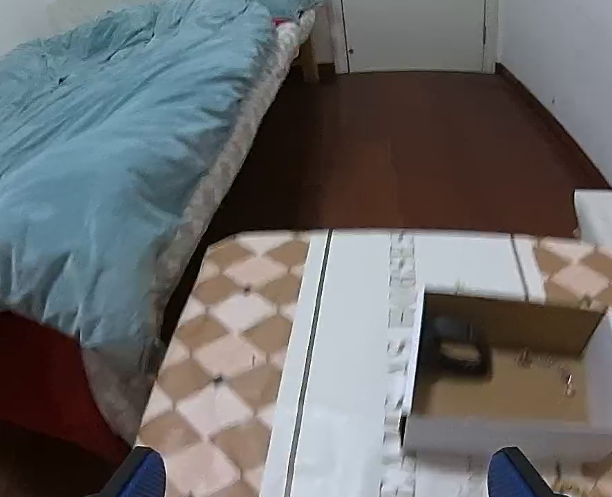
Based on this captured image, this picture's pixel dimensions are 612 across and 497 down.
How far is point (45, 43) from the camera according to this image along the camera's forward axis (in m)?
1.640

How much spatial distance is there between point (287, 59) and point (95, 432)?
1.236 m

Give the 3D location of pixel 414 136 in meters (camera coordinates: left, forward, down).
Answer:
(-0.430, 1.644, -0.466)

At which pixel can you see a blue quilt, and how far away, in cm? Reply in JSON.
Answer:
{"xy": [45, 172], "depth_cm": 44.6}

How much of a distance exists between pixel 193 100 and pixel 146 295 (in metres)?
0.392

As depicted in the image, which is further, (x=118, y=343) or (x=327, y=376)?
(x=118, y=343)

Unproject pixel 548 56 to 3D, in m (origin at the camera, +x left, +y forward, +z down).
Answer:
(-1.023, 1.510, -0.902)

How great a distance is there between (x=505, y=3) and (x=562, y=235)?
5.103 ft

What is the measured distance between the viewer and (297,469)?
30.8 cm

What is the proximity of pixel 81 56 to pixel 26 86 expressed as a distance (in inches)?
11.50

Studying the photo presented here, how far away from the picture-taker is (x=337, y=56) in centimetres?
227.7

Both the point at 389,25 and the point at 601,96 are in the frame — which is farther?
the point at 389,25

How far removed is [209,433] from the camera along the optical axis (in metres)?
0.342

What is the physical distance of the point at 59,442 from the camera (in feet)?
2.661

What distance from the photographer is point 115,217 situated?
0.441 meters

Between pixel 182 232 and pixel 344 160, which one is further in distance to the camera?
pixel 344 160

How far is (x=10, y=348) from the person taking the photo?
1.556 feet

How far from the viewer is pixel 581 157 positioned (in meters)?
1.347
